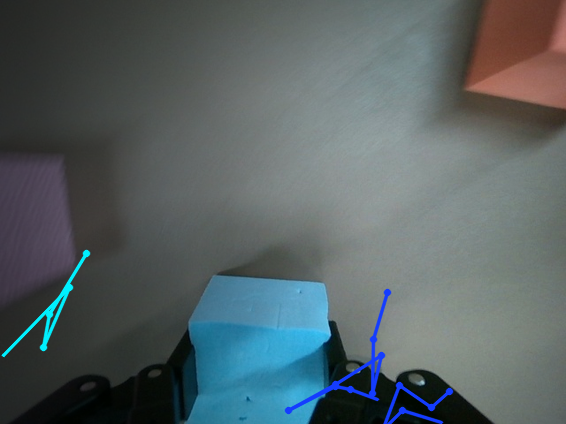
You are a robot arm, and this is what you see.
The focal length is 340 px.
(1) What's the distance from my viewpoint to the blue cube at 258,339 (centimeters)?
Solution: ~13 cm.
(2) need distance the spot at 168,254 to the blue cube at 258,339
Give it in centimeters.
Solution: ~9 cm.
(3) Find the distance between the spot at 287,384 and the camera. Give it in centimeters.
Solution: ~13 cm.
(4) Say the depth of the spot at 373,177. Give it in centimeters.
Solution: ~18 cm.
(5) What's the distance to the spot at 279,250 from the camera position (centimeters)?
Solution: ~19 cm.
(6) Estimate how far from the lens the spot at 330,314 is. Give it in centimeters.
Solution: ~19 cm.
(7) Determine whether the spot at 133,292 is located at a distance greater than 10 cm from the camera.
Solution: Yes.
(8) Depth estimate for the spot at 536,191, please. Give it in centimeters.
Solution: ~18 cm.
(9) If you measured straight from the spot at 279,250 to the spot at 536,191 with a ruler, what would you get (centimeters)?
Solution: ~14 cm.
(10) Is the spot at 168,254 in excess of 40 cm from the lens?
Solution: No.
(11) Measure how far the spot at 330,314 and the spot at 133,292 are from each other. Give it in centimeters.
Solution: ~11 cm.
